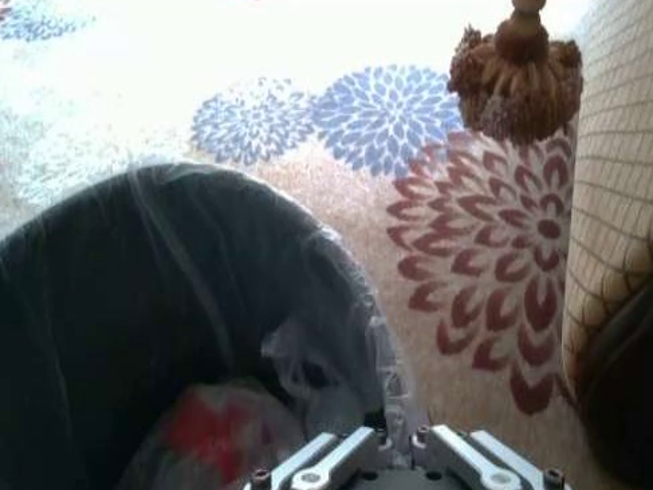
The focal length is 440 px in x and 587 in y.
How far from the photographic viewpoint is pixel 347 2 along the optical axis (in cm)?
136.9

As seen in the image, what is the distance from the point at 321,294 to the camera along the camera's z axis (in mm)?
212

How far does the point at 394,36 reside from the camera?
1.21 m

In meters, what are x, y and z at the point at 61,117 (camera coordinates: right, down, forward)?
(-0.599, -0.215, 1.069)

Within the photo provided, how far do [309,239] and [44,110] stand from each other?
3.662ft

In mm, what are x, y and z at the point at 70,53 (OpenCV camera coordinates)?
(-686, -386, 1274)

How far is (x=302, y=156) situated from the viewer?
2.969ft

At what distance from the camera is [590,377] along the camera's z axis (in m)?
0.44

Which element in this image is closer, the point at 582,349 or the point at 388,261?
the point at 582,349

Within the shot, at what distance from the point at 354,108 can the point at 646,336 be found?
73.2cm

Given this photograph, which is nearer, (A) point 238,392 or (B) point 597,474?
(A) point 238,392

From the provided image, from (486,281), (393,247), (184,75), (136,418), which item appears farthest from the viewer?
(184,75)

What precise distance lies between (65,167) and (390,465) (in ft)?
3.23

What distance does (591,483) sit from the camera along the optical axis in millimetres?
473

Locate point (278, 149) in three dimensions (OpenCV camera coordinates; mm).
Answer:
(-96, -146, 928)

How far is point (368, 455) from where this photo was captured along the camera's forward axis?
14.8cm

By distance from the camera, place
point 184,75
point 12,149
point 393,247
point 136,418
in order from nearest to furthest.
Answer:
point 136,418, point 393,247, point 12,149, point 184,75

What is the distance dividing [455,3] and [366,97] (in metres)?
0.50

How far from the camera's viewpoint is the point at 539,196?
77.7 cm

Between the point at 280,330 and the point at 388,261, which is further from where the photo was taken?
the point at 388,261

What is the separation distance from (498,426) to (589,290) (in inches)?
6.90

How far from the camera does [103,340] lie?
24.6 centimetres

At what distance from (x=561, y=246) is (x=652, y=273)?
0.35 m
